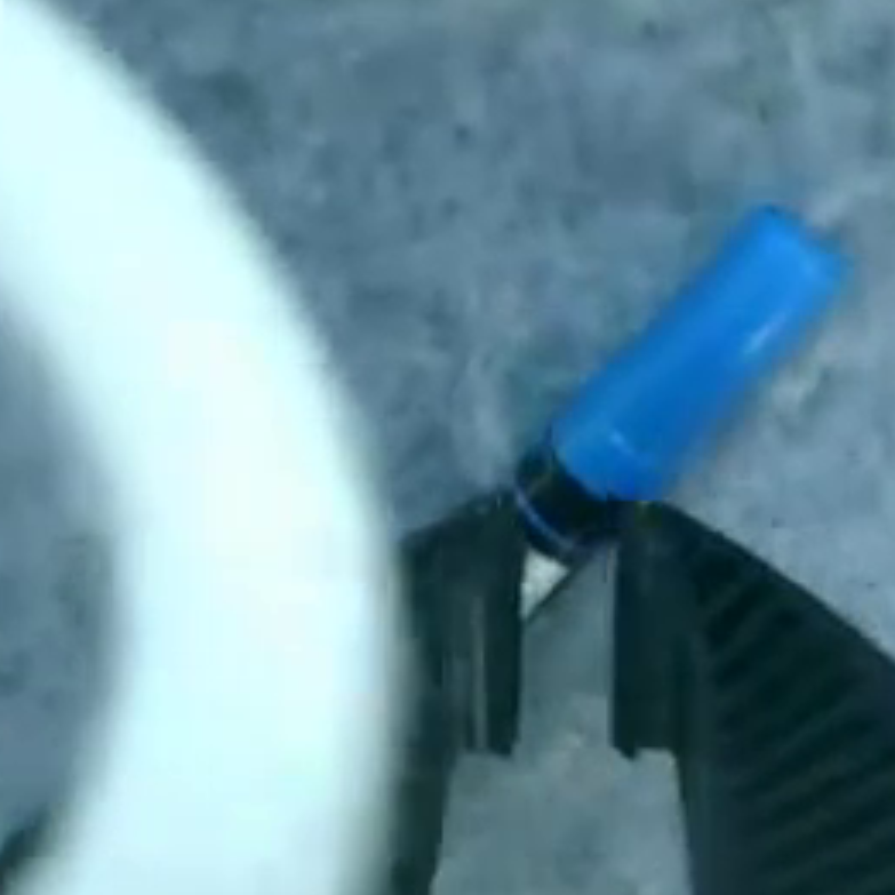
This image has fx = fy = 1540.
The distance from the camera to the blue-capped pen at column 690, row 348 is 12 centimetres.
